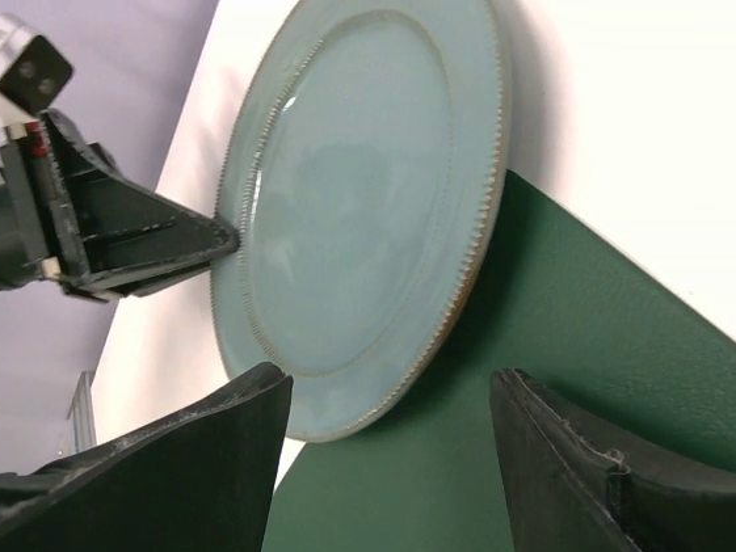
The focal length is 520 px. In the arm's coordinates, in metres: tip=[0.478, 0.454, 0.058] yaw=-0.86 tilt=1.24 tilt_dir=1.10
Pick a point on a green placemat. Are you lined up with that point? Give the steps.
Green placemat: at (387, 534)
Where the gripper would land if lowered straight down: (471, 380)
Gap right in the picture ≈ -0.044 m
Gap up in the picture ≈ -0.056 m
Picture right, in the arm's axes = (cos(yaw), sin(yaw)) = (cos(-0.86), sin(-0.86)) = (0.652, -0.758)
Picture up, in the arm's axes = (-sin(yaw), cos(yaw)) = (0.758, 0.652)
Move = gap right * picture right + gap up * picture up = -0.044 * (0.652, -0.758) + (-0.056) * (0.758, 0.652) = (-0.071, -0.003) m
Target = tip + move = (0.478, 0.454) + (-0.071, -0.003) = (0.407, 0.451) m
Length of the move = sqrt((-0.071)^2 + (-0.003)^2) = 0.071 m
Lined up (within 0.02 m)? 0.071 >= 0.02, so no
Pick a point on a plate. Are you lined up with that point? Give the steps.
Plate: at (361, 184)
Where the gripper would land if lowered straight down: (471, 380)
Gap right in the picture ≈ -0.058 m
Gap up in the picture ≈ 0.090 m
Picture right, in the arm's axes = (cos(yaw), sin(yaw)) = (cos(-0.86), sin(-0.86)) = (0.652, -0.758)
Picture up, in the arm's axes = (-sin(yaw), cos(yaw)) = (0.758, 0.652)
Move = gap right * picture right + gap up * picture up = -0.058 * (0.652, -0.758) + 0.090 * (0.758, 0.652) = (0.030, 0.103) m
Target = tip + move = (0.478, 0.454) + (0.030, 0.103) = (0.508, 0.557) m
Length of the move = sqrt(0.030^2 + 0.103^2) = 0.107 m
Lined up (within 0.02 m)? 0.107 >= 0.02, so no
